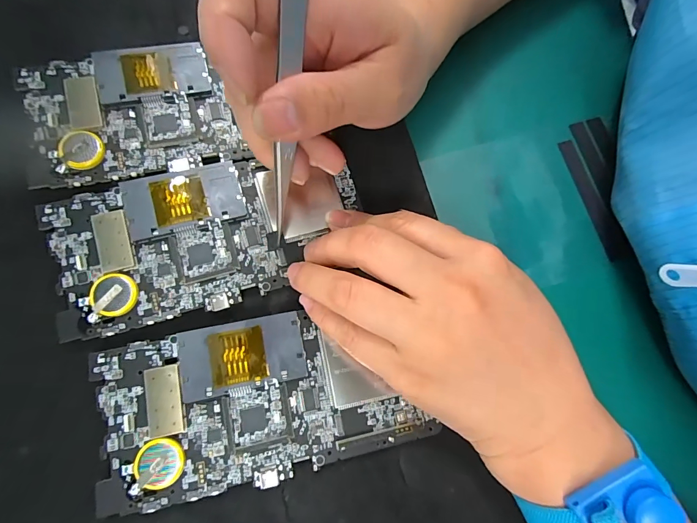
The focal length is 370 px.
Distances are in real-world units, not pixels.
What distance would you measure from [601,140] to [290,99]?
0.689 feet

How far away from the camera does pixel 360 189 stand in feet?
0.698

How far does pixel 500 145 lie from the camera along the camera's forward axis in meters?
0.237

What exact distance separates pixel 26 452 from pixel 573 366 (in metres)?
0.241

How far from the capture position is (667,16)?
177 mm

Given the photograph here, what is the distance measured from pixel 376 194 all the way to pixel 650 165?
14.0 cm

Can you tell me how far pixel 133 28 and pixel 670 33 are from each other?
0.283m

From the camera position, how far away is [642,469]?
5.30 inches

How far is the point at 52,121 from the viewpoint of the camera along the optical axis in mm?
187

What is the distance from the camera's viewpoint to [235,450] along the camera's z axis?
0.168 meters

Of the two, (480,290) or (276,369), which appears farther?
(276,369)

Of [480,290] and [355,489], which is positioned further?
[355,489]

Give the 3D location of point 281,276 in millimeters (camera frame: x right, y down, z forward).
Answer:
(-35, 8, 193)

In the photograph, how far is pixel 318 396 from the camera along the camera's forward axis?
0.591ft

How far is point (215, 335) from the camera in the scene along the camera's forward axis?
0.177 m

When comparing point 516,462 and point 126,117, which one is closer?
point 516,462

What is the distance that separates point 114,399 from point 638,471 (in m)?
0.213

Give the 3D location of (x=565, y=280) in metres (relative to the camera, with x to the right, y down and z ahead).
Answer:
(0.129, 0.011, 0.222)

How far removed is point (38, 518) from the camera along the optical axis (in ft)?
0.523

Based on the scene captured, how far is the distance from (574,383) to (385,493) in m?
0.101

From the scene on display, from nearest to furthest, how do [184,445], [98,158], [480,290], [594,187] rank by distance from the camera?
[480,290] → [184,445] → [98,158] → [594,187]

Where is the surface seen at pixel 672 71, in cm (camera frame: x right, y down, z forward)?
(15.4, -9.0, 17.7)

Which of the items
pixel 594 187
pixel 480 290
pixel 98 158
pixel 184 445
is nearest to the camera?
pixel 480 290
